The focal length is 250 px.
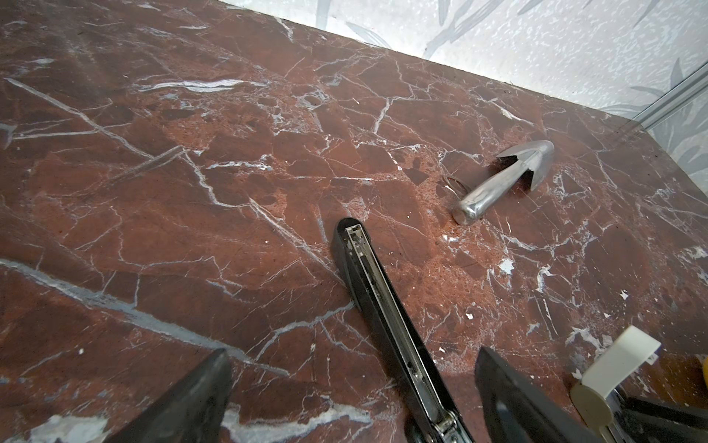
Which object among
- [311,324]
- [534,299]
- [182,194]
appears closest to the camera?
[311,324]

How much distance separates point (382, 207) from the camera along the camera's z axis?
0.253m

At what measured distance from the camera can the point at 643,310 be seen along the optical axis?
28.0cm

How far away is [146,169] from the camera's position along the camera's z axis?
8.11 inches

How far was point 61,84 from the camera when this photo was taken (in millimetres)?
224

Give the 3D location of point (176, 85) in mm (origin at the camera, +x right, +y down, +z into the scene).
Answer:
(-184, -132, 260)

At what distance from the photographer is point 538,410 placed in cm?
6.4

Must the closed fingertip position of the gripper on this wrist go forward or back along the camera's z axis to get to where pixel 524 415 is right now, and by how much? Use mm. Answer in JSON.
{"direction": "back", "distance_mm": 27}

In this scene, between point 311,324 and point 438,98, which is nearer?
point 311,324

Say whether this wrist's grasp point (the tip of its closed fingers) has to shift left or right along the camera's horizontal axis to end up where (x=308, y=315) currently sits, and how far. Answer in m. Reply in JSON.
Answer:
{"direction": "left", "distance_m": 0.032}

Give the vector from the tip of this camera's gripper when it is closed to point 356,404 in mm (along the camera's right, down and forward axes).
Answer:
(3, 63, 70)

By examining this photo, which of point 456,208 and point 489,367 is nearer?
point 489,367

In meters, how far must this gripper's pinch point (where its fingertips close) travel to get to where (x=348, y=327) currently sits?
0.096

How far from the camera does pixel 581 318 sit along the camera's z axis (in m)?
0.251

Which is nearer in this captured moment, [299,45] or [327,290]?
[327,290]

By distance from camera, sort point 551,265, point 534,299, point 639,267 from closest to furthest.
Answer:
point 534,299
point 551,265
point 639,267

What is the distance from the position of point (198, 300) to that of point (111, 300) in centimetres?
5.0

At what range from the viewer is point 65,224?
0.560 feet

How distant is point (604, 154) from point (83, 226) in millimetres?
716

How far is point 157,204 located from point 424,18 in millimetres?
484

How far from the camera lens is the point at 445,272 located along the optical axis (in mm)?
235

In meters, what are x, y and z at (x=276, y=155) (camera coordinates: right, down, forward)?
(-0.076, -0.061, 0.250)

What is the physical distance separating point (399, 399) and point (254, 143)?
24.3cm

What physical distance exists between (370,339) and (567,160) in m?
0.436

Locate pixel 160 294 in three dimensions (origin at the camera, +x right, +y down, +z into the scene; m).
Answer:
(-0.128, 0.046, 0.166)

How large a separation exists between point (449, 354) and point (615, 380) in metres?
0.111

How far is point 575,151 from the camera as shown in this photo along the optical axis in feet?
1.401
